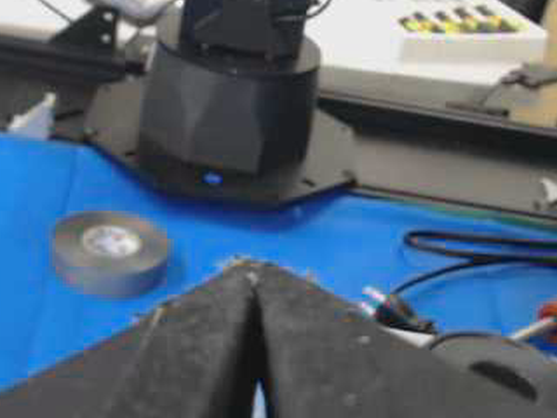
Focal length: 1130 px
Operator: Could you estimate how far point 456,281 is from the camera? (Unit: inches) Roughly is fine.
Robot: Around 30 in.
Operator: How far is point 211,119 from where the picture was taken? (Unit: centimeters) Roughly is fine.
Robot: The depth is 78 cm.
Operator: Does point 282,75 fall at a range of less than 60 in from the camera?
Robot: Yes.
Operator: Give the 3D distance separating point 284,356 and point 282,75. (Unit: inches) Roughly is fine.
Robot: Best guess: 26 in.
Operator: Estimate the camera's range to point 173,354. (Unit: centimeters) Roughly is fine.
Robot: Roughly 11 cm from the viewpoint.
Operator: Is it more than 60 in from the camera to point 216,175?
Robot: No.
